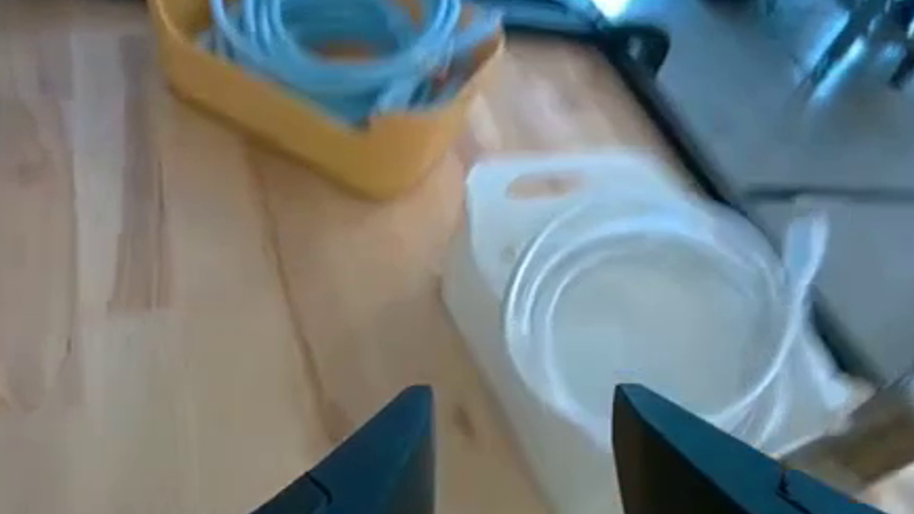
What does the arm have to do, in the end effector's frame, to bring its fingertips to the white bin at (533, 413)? Right: 1.7 cm, down: 11.0 cm, forward: 19.7 cm.
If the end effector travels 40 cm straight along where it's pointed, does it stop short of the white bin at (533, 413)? No.
